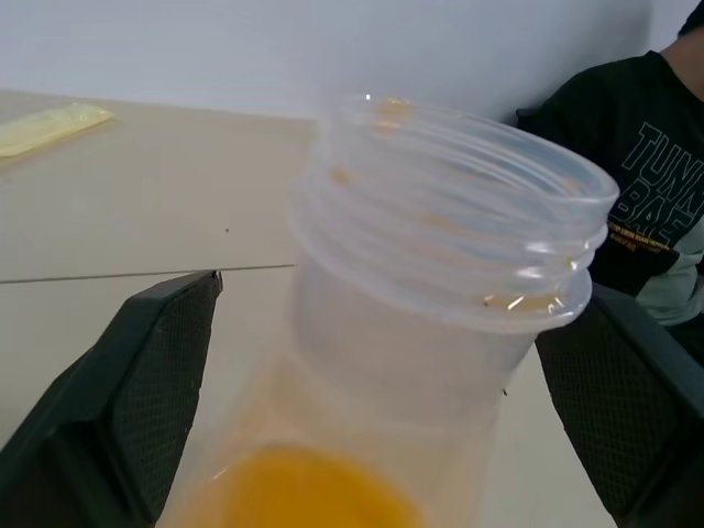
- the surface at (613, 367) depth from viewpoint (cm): 7.0
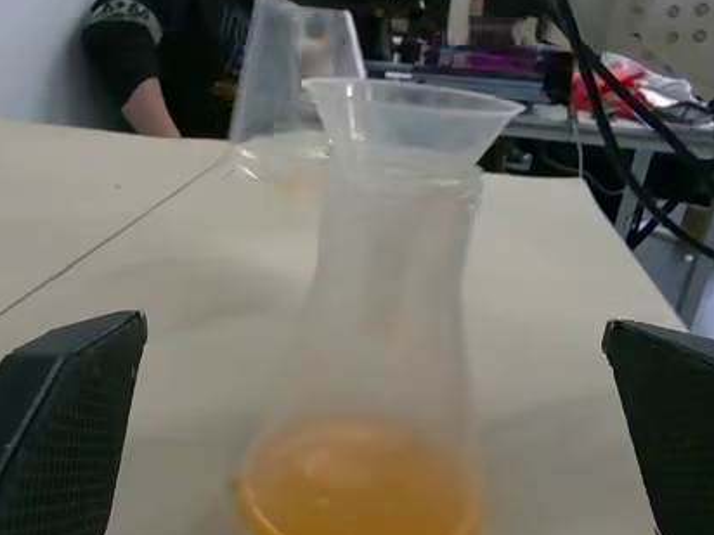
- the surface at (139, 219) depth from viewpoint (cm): 53.5
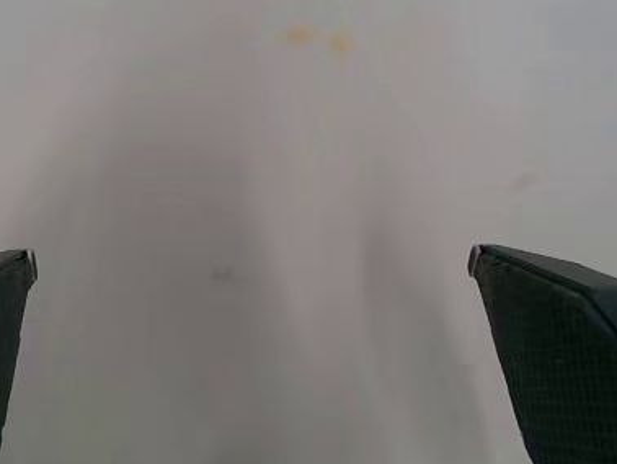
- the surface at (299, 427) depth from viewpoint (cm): 13.3
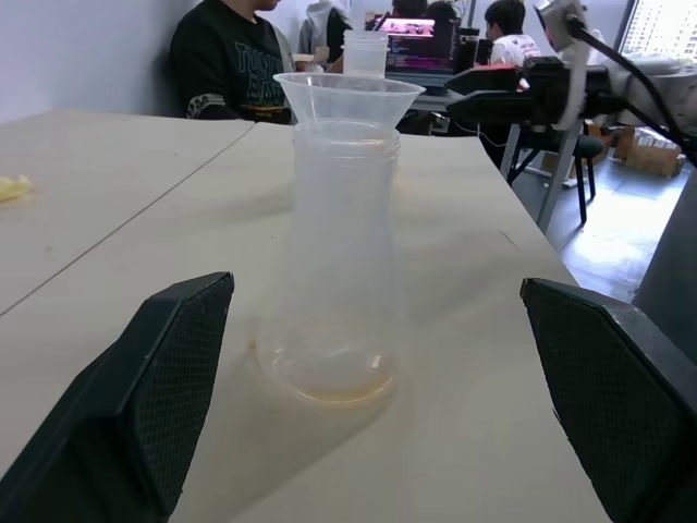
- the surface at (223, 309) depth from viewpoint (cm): 9.4
